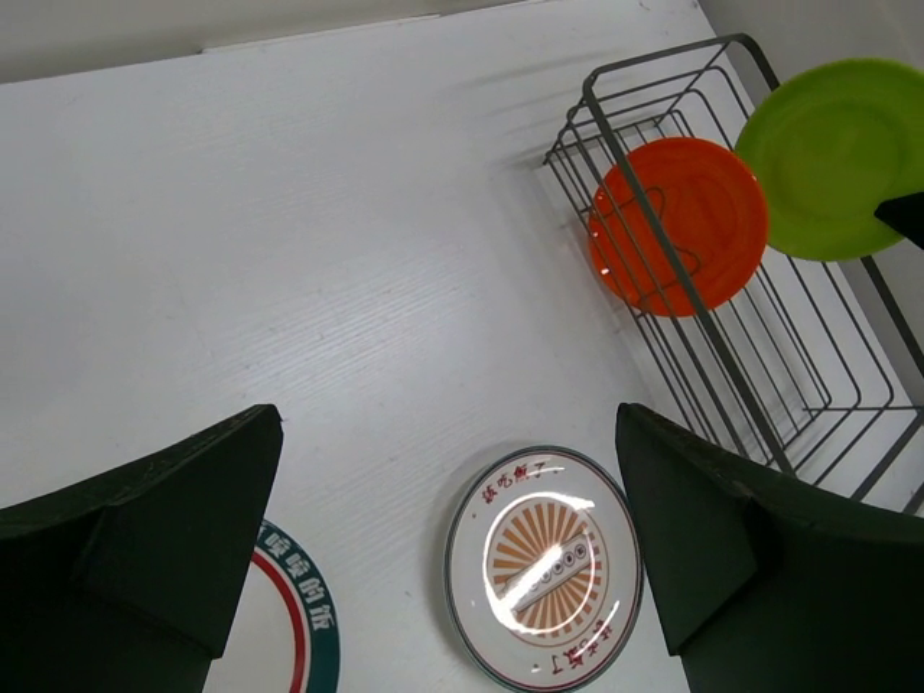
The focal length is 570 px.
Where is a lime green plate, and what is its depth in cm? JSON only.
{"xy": [832, 145], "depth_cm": 43.6}
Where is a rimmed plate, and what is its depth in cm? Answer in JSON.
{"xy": [543, 562], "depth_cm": 43.7}
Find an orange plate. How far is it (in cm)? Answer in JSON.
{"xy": [703, 194], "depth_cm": 45.7}
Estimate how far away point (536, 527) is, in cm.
44.0
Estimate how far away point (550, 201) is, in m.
0.531
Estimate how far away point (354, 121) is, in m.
0.460
